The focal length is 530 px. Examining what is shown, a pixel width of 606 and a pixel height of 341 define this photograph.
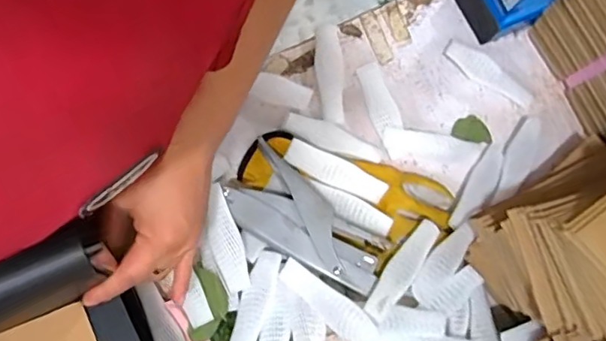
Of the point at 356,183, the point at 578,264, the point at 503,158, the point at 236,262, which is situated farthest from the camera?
the point at 503,158

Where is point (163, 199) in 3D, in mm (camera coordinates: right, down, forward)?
(-89, 18, 328)

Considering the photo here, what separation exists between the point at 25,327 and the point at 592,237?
36.2 cm

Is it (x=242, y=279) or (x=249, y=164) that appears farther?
(x=249, y=164)

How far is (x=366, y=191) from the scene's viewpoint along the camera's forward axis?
1.515ft

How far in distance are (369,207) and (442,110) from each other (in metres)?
0.132

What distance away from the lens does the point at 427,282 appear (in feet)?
1.416

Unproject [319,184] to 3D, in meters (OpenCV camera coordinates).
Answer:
(0.012, 0.012, 0.452)

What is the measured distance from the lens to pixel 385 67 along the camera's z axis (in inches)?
20.42

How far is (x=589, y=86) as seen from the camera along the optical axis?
0.510 metres

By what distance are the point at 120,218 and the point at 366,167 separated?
0.219 metres

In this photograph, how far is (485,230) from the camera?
438 mm

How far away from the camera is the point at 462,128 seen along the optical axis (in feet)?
1.709

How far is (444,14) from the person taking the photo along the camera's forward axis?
1.797ft

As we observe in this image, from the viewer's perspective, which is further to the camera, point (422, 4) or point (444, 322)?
point (422, 4)

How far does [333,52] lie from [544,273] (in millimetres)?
252

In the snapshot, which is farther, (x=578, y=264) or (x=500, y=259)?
(x=500, y=259)

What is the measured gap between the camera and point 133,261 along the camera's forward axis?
328mm

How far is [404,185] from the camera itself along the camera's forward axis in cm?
47.4

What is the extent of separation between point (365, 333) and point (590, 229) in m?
0.160

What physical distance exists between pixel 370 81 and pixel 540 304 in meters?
0.225

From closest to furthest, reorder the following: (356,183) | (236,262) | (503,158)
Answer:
(236,262)
(356,183)
(503,158)

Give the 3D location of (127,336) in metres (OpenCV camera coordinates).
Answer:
(-0.119, 0.113, 0.343)
